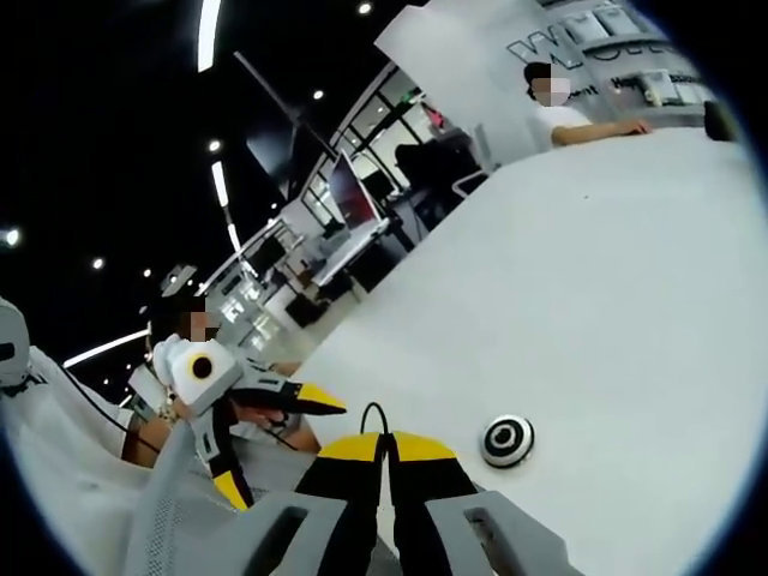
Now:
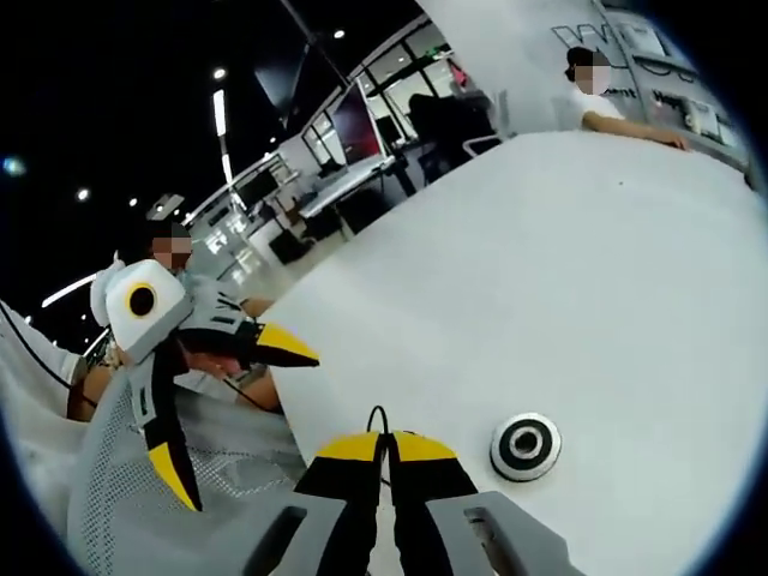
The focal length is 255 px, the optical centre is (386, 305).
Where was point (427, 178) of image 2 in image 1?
[425, 227]
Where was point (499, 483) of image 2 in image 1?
[488, 471]
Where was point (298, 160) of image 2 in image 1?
[301, 223]
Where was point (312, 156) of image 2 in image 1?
[314, 218]
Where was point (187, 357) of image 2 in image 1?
[237, 411]
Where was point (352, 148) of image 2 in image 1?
[349, 213]
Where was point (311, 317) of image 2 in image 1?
[336, 372]
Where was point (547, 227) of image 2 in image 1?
[523, 261]
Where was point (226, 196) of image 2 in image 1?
[236, 264]
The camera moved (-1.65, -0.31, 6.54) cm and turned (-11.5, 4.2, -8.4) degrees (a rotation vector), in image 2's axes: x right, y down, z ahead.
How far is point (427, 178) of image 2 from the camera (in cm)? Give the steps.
Same point in image 1: (425, 227)
Lens distortion: too large to triangulate
Depth ≈ 180.9 cm
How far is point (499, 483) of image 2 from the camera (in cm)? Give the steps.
Same point in image 1: (488, 471)
Lens distortion: too large to triangulate
Depth ≈ 11.4 cm
